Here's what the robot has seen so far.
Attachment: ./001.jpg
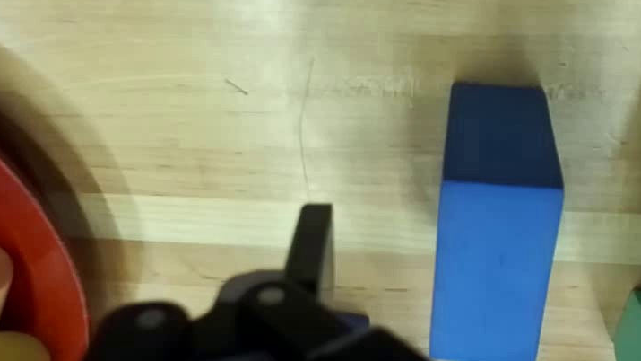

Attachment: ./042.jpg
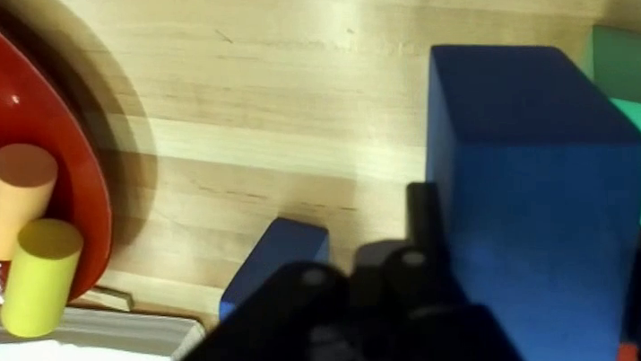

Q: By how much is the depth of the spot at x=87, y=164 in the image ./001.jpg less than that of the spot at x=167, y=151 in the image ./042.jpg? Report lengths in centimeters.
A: 10 centimetres
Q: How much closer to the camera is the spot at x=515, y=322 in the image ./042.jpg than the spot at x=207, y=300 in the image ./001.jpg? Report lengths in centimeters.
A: 21 centimetres
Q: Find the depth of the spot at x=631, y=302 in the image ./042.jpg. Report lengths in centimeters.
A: 13 centimetres
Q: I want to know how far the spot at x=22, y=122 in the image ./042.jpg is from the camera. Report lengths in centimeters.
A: 43 centimetres
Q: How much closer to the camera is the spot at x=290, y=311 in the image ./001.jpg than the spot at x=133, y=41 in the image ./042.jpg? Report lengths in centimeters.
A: 26 centimetres
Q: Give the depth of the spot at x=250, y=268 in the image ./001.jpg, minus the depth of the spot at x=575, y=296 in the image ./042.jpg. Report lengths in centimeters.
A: 19 centimetres
